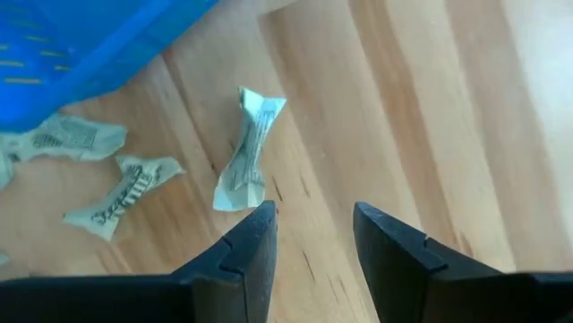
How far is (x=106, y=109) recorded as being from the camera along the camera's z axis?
0.133 metres

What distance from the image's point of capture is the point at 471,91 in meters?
0.147

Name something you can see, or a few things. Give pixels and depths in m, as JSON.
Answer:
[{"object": "twisted packet", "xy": [248, 152], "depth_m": 0.135}]

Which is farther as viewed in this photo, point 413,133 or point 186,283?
point 413,133

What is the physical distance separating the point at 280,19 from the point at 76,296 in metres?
0.130

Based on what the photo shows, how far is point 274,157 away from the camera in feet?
0.470

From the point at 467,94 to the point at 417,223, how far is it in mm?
71

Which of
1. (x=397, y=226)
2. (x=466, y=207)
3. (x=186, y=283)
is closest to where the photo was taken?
(x=186, y=283)

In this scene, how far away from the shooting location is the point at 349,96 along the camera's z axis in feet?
0.465

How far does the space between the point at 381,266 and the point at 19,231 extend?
0.166m

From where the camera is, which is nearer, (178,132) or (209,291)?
(209,291)

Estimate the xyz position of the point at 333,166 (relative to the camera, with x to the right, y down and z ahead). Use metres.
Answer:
(0.021, 0.002, 0.146)

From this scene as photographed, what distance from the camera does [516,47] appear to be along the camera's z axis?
14.5 centimetres

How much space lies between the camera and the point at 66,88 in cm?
8.0

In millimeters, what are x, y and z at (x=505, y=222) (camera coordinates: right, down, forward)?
(119, 34, 160)

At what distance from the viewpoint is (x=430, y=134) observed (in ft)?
0.486

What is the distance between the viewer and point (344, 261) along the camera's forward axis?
6.08 inches

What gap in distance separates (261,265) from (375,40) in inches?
4.58
